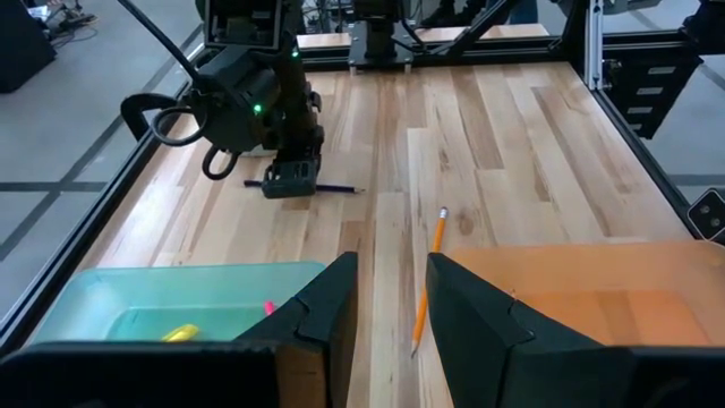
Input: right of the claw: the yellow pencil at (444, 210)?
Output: yes
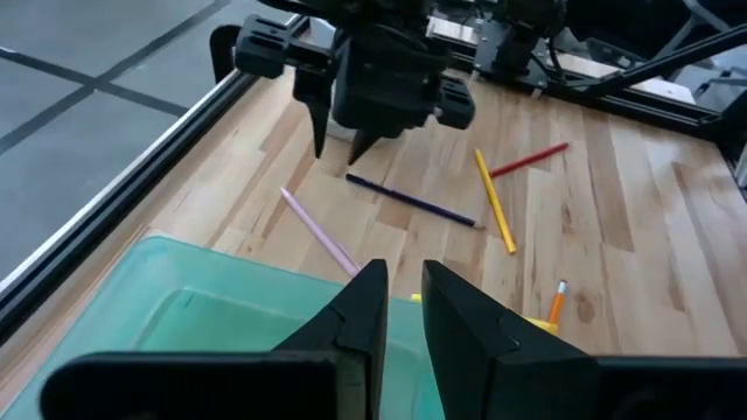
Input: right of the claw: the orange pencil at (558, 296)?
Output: yes
